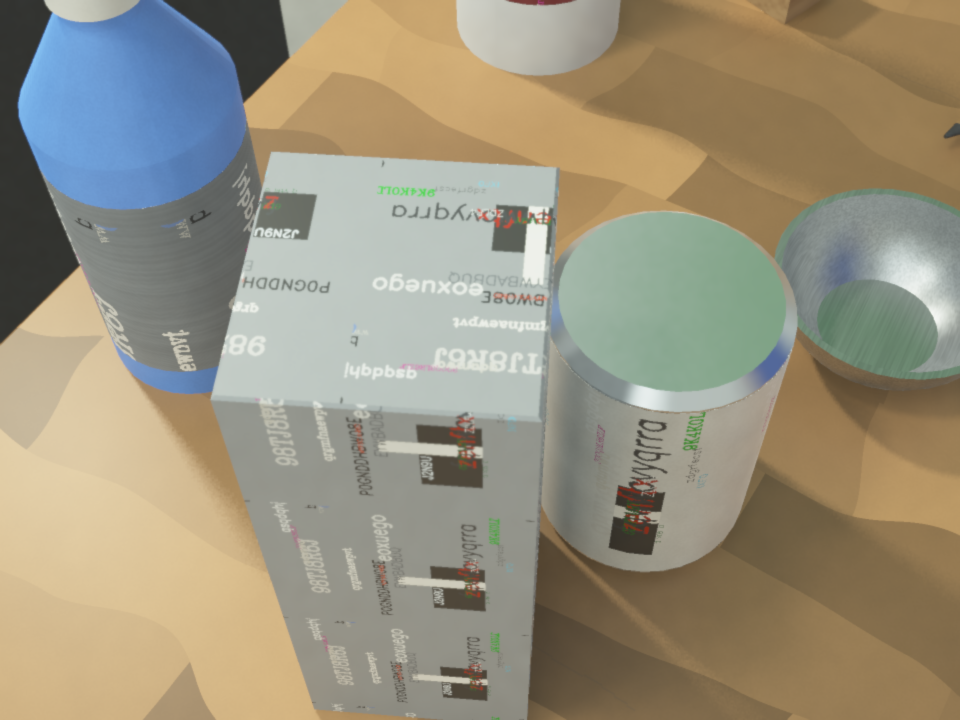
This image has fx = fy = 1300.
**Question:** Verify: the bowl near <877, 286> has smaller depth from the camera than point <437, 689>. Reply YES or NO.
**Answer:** NO

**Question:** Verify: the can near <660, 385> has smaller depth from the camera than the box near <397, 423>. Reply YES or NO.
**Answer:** NO

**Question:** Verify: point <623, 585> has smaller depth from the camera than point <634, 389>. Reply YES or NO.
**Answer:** NO

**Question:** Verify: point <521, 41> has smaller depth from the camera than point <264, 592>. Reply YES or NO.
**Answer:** NO

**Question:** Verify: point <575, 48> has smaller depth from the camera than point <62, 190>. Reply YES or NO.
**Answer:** NO

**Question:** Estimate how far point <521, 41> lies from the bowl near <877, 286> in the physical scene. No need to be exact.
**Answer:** ~19 cm

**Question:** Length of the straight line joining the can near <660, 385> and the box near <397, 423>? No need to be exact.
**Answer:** ~11 cm

